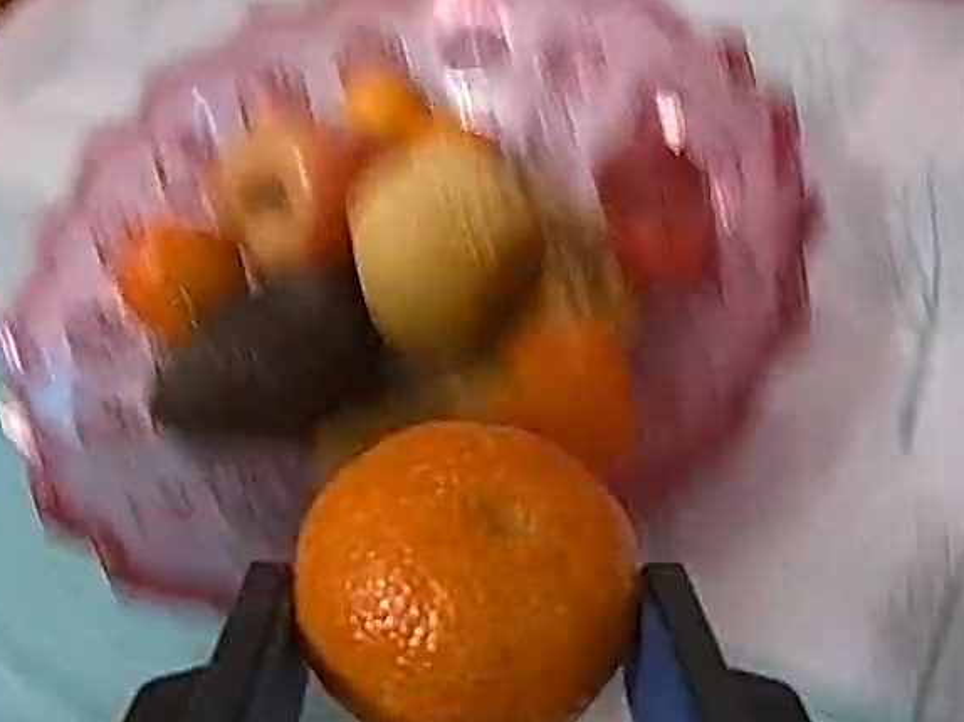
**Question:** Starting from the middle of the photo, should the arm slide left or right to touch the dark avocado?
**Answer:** left

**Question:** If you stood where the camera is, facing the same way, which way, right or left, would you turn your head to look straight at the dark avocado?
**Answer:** left

